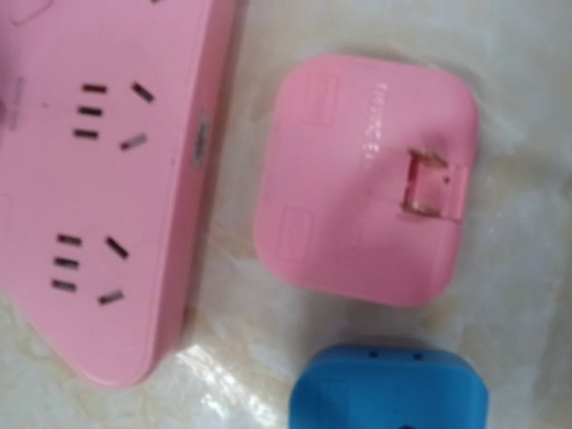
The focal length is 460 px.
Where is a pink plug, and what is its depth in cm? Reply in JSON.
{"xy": [366, 179], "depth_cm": 11.9}
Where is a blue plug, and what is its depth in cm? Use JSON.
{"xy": [393, 389], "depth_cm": 11.5}
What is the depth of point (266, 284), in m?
0.141
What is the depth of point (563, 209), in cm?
12.3
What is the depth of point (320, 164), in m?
0.122
